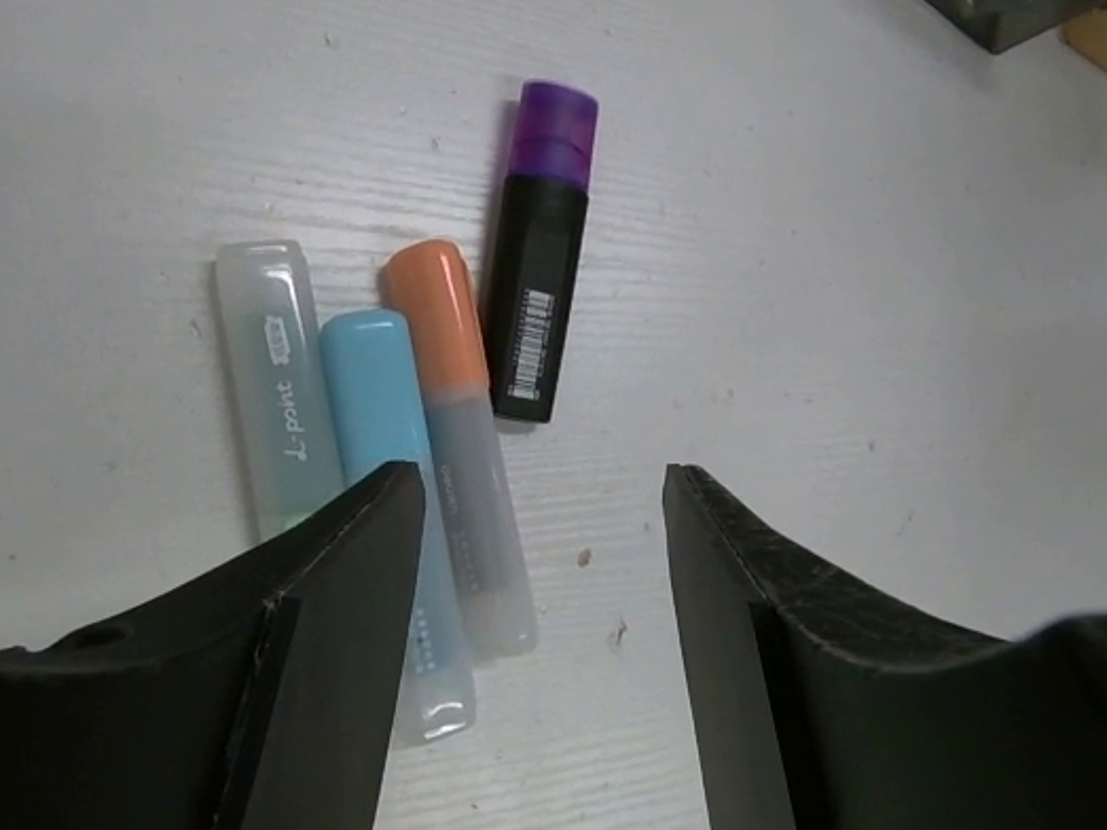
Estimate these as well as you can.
<question>How much does the dark purple marker measure along its longest side?</question>
<answer>~10 cm</answer>
